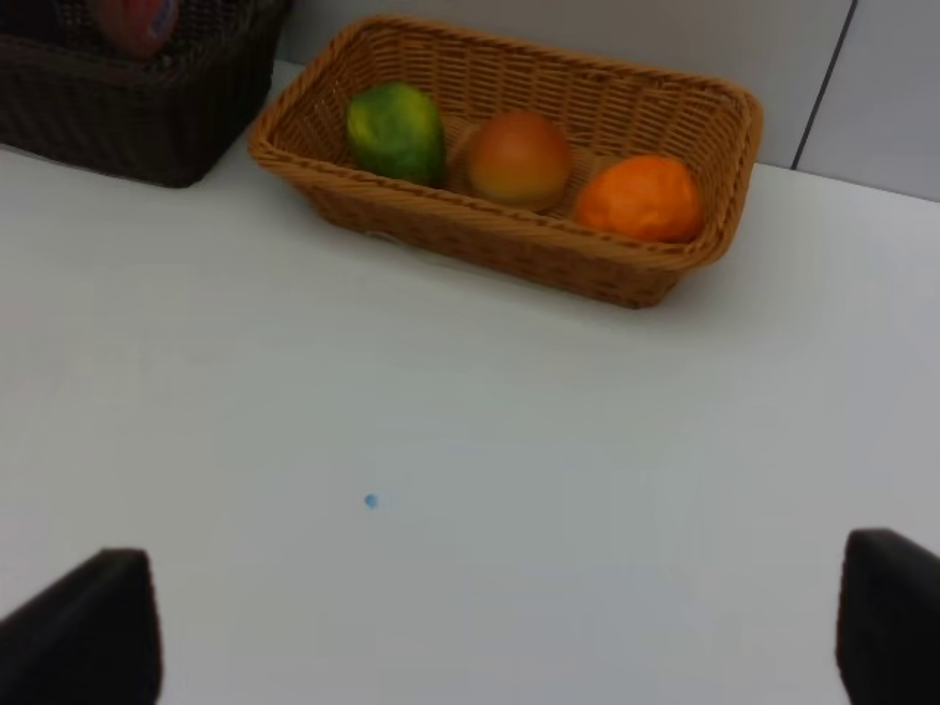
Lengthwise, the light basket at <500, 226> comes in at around 11.1 in.
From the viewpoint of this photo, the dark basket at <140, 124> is 21.0 in away.
